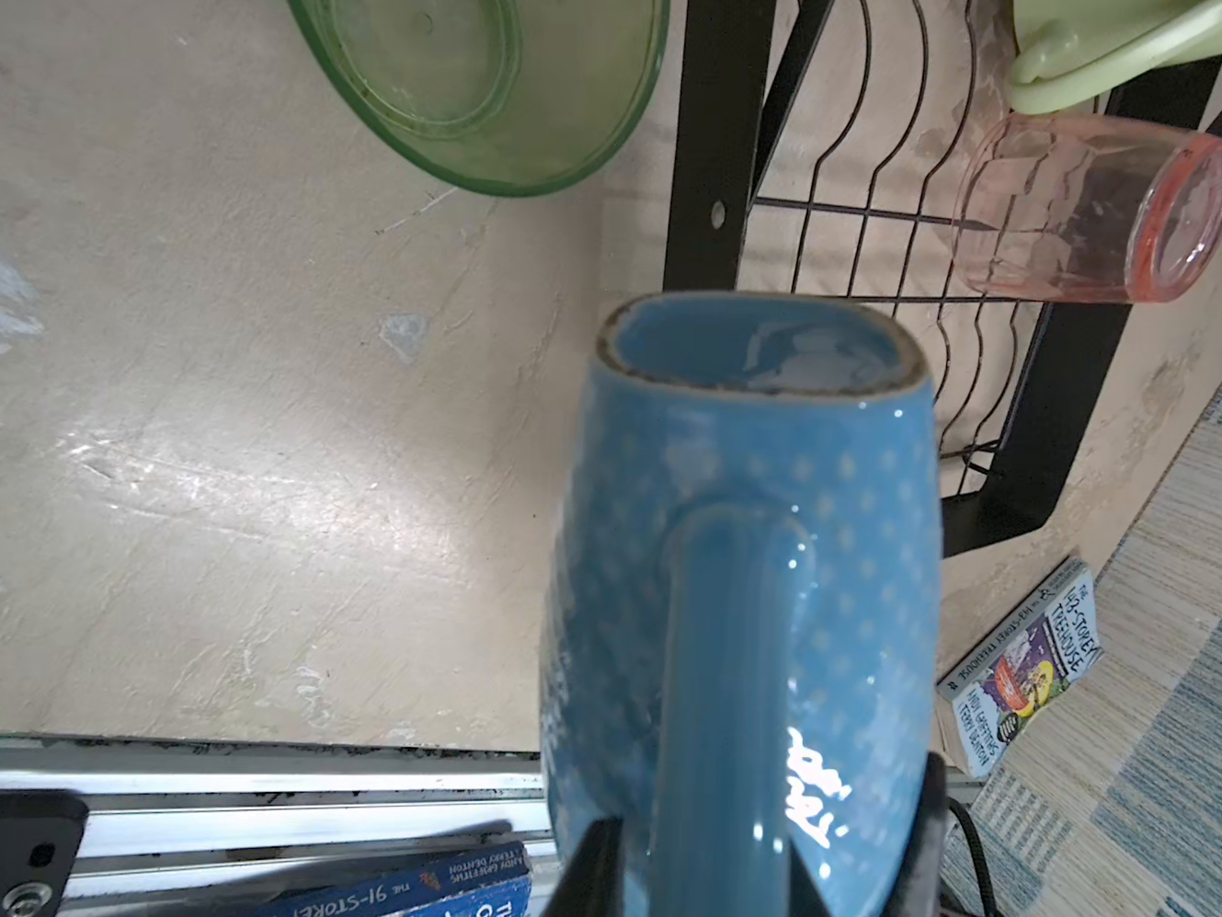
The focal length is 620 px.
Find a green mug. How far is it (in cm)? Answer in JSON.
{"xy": [1102, 24], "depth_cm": 25.9}
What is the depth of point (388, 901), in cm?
30.1
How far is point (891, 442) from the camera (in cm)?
8.2
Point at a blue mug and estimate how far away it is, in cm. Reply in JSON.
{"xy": [747, 422], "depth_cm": 7.7}
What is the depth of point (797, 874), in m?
0.080
